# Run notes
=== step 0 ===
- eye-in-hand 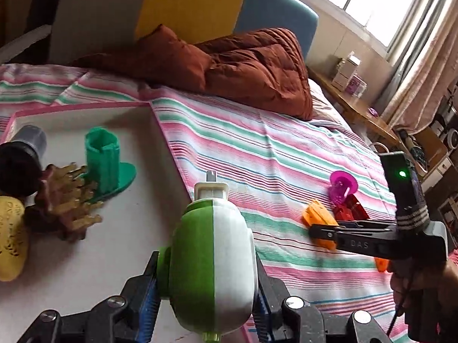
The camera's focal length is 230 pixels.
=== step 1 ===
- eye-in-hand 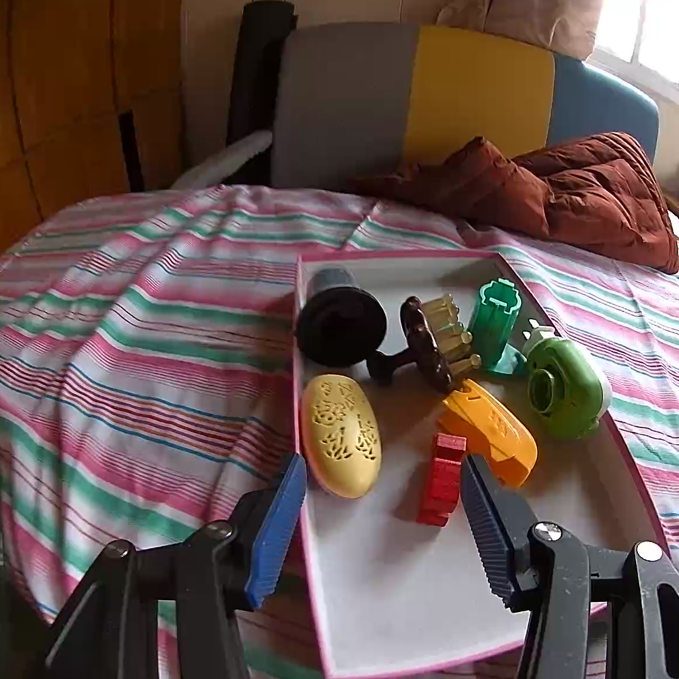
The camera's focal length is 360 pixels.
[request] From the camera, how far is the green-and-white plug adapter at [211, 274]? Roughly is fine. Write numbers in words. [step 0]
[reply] three inches
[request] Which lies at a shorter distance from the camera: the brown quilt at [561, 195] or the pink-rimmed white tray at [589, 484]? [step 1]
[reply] the pink-rimmed white tray
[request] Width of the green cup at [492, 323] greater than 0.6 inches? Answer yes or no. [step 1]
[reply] yes
